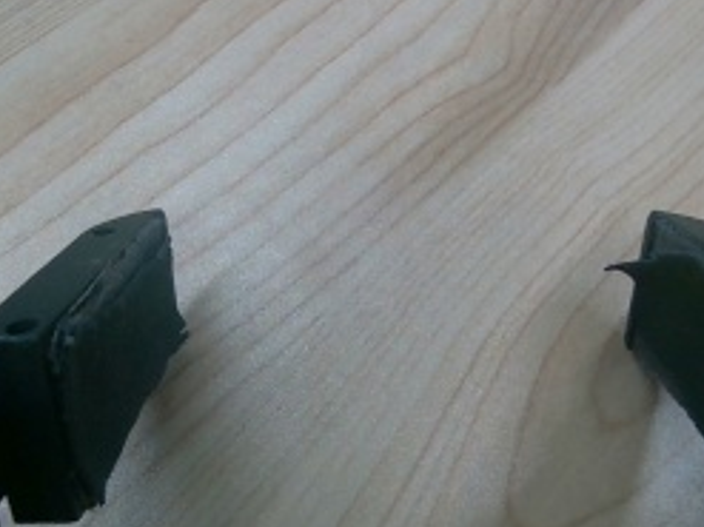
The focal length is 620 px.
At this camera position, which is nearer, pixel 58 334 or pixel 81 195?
pixel 58 334

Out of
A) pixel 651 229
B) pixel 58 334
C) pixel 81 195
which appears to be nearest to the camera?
pixel 58 334

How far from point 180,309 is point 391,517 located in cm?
4.8

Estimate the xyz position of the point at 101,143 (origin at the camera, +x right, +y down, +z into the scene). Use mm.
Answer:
(-48, -23, 119)

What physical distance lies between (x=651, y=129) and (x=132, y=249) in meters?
0.099

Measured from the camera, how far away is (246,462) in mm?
95

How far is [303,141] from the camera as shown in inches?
4.69

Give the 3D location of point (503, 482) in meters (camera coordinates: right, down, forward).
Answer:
(0.023, 0.033, 0.093)

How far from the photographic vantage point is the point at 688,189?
0.115 meters

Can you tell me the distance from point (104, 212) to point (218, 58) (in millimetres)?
40

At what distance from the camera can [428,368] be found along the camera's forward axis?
0.330ft

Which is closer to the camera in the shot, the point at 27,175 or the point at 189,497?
the point at 189,497

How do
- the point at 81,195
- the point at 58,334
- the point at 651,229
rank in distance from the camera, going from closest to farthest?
the point at 58,334 → the point at 651,229 → the point at 81,195

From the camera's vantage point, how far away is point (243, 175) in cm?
11.6

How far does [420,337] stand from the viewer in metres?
0.103

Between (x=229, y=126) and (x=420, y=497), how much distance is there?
0.249 feet

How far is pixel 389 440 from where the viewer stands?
3.77 inches

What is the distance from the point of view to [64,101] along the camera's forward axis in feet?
0.405

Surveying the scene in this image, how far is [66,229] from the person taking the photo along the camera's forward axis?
0.112 meters

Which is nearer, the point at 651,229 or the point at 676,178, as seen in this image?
the point at 651,229

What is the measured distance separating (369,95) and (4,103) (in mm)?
73

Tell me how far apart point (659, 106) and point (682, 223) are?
49 millimetres

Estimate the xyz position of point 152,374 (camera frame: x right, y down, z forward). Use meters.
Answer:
(-0.028, 0.016, 0.087)
